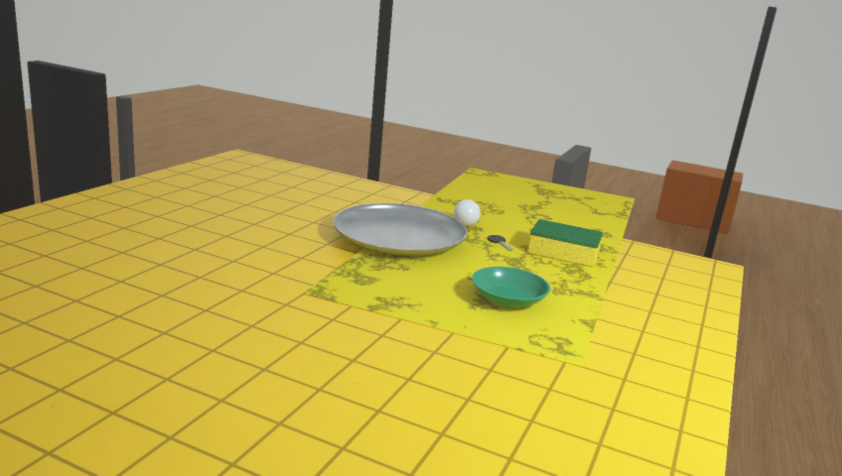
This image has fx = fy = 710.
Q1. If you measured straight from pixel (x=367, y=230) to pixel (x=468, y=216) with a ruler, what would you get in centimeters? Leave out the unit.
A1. 15.4

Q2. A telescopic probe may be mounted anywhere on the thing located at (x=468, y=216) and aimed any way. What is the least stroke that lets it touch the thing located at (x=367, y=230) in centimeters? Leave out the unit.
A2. 1.2

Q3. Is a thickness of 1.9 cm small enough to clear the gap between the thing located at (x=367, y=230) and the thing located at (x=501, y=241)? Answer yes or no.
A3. yes

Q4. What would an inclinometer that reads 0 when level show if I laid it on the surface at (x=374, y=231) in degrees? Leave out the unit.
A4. 0

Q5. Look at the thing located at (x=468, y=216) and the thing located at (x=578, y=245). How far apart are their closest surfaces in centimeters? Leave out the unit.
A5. 8.8

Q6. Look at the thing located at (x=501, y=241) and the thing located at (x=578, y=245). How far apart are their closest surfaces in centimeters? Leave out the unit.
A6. 2.0

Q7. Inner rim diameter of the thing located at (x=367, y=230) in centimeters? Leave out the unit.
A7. 18.3

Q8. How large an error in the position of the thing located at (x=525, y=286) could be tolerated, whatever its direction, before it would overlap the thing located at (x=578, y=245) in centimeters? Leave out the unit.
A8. 11.4

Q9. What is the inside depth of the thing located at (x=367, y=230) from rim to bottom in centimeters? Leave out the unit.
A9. 1.5

